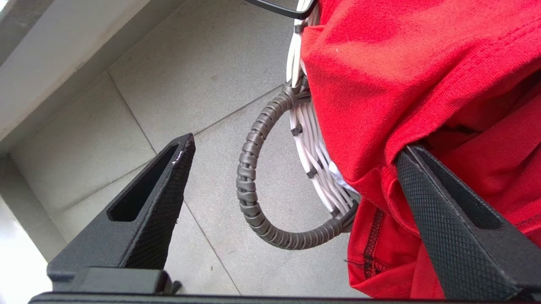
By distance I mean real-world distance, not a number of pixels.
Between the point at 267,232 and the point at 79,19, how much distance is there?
0.489 metres

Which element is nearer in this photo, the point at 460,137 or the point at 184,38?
the point at 460,137

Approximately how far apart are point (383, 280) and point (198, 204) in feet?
1.922

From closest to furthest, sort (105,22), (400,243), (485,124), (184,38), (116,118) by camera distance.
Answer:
1. (485,124)
2. (400,243)
3. (105,22)
4. (184,38)
5. (116,118)

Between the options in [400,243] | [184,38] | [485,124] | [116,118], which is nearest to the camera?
[485,124]

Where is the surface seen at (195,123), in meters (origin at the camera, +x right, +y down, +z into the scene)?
(-0.174, -0.071, 0.657)

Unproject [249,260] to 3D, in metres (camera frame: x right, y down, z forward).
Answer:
(-0.052, 0.289, 0.736)

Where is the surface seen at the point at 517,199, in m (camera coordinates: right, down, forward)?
(0.125, 0.024, 0.136)

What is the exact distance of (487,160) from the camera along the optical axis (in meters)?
0.139

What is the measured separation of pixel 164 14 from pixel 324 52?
0.563m

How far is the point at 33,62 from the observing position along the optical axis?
49.5 cm

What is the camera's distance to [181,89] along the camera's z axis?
2.099 ft

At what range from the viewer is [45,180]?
0.922 meters

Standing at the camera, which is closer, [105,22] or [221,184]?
[105,22]

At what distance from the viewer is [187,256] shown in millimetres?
804

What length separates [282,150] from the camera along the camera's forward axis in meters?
0.605

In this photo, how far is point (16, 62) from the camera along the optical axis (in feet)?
1.536

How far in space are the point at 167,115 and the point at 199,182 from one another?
0.185 metres

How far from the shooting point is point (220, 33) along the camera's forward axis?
0.570 meters

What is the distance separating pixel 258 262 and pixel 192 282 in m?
0.253

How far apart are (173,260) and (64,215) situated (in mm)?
458

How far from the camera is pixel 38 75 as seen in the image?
0.546 meters

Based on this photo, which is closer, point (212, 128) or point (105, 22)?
point (105, 22)
